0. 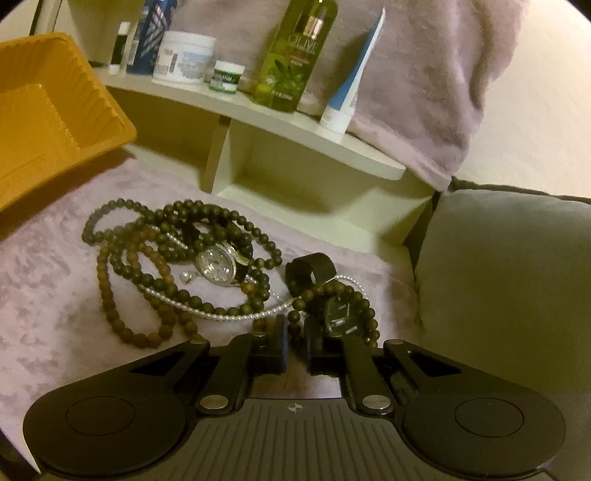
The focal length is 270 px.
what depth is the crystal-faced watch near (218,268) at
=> The estimated depth of the crystal-faced watch near (218,268) from the camera is 17.5 centimetres.
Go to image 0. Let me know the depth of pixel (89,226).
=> The distance from the camera to pixel (89,226) comes out to 16.8 centimetres.
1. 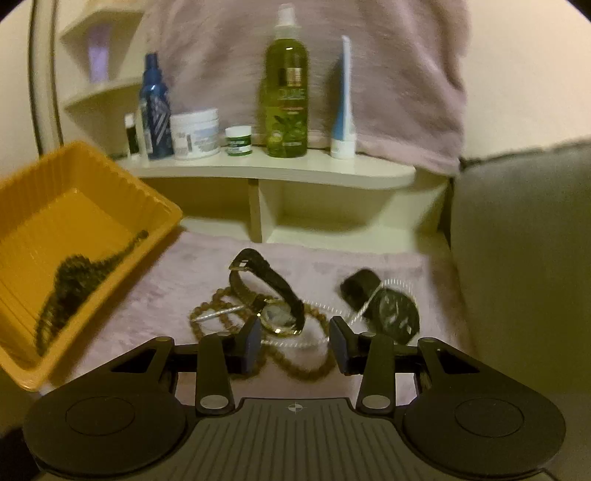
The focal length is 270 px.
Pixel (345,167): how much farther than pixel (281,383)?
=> The difference in camera distance, pixel (345,167) minus pixel (281,383), is 8.9 centimetres.
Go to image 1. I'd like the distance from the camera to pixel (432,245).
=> The camera is separated from pixel (432,245) by 33.3 centimetres.
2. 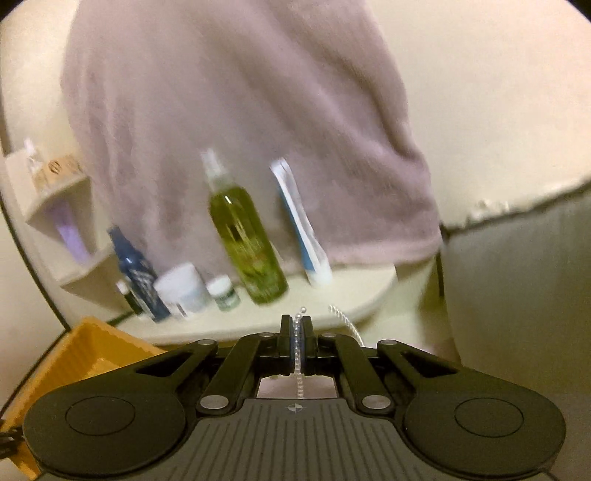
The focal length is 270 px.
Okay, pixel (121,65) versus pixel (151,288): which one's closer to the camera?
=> Between pixel (121,65) and pixel (151,288), the one that comes first in depth is pixel (121,65).
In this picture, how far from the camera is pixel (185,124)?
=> The scene depth at pixel (185,124) is 27.0 centimetres.
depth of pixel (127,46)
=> The distance from the camera to pixel (127,46) is 22.0 centimetres.
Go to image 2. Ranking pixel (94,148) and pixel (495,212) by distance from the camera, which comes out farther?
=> Checking pixel (94,148) against pixel (495,212), the farther from the camera turns out to be pixel (94,148).
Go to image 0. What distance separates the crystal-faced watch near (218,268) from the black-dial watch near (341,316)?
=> As the crow flies, the crystal-faced watch near (218,268) to the black-dial watch near (341,316) is 8.6 centimetres.
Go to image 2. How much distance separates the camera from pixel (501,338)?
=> The scene depth at pixel (501,338) is 15.0 centimetres.
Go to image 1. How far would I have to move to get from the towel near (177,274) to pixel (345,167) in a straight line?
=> Pixel (345,167) lies at a distance from the towel near (177,274) of about 21.0 centimetres.
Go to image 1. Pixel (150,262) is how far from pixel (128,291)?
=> The direct distance between pixel (128,291) and pixel (150,262) works out to 5.2 centimetres.
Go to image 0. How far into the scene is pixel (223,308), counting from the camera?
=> The camera is separated from pixel (223,308) by 16.8 centimetres.
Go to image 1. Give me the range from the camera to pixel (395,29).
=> The scene depth at pixel (395,29) is 21.1 centimetres.
